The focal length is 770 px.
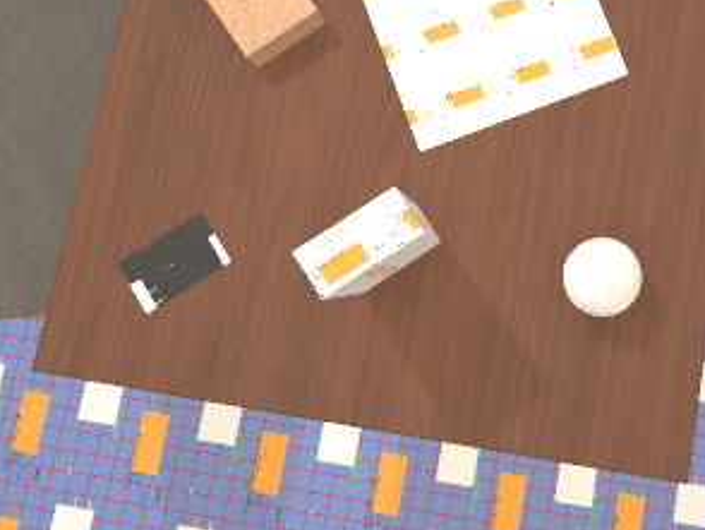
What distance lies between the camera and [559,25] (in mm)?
686

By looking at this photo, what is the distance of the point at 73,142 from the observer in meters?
1.150

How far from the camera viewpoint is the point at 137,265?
2.472 feet

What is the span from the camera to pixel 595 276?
2.020ft

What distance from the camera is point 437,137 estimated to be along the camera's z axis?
2.318 feet

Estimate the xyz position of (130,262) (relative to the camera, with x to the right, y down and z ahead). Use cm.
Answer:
(-19.3, -0.6, 75.5)

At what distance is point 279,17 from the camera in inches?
27.39

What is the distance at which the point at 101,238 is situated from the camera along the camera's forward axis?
76.1 cm

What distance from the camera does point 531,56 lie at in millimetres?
691

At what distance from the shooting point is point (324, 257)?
21.42 inches
